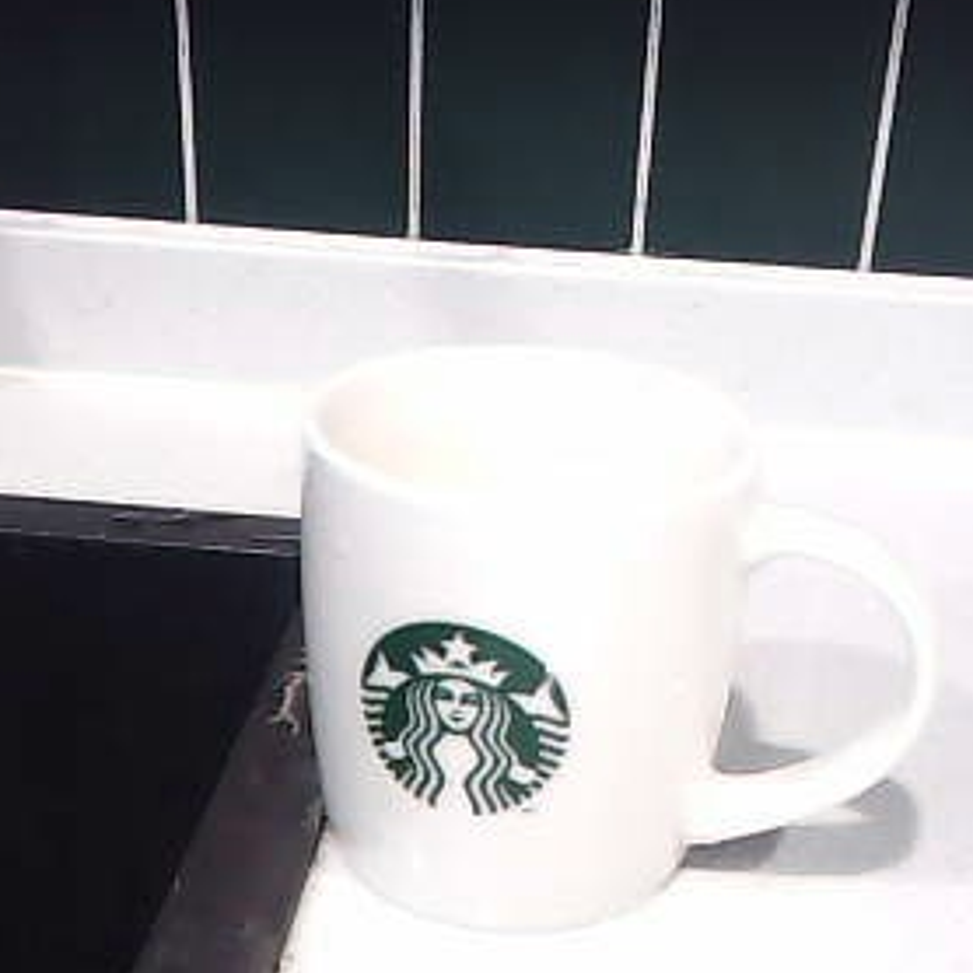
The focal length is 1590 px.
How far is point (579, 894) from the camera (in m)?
0.302
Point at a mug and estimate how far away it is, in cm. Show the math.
Pixel: (516, 638)
Edges: (306, 640), (936, 640)
Span in the image = 936 - 306 = 630 px
True span ≈ 11.6 cm
Depth = focal length × true span / span in the image = 1590 × 11.6 / 630 = 29.3 cm
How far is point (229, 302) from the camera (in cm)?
54.9
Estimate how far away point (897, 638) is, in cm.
42.2
